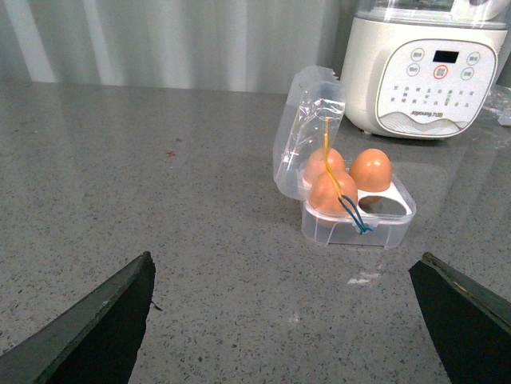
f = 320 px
<question>Suppose a toy car drives from the white machine at pixel 419,70 straight to the photo's right side. Does it have to cross the middle of the photo?</question>
<answer>no</answer>
<question>If a hook dragged the white machine at pixel 419,70 horizontally until it lined up with the picture's centre, would it move right or left?</question>
<answer>left</answer>
